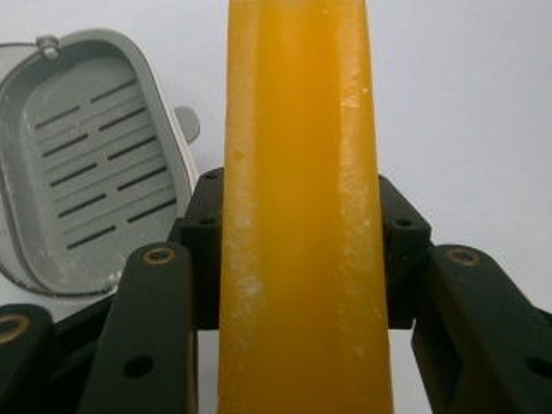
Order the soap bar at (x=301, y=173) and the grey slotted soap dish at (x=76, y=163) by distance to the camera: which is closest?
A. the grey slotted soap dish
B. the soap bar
B
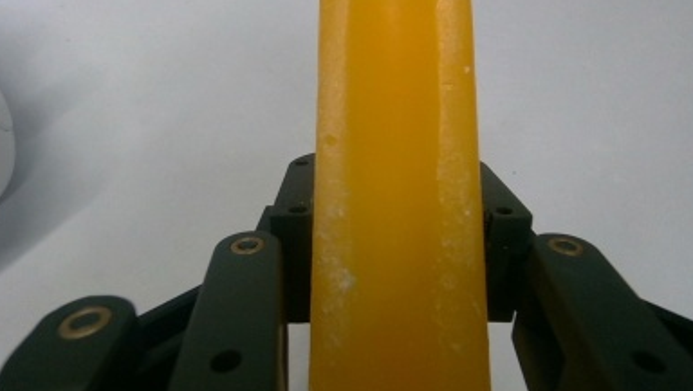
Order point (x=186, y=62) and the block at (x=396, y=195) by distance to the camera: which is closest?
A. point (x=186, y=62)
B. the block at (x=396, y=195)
B
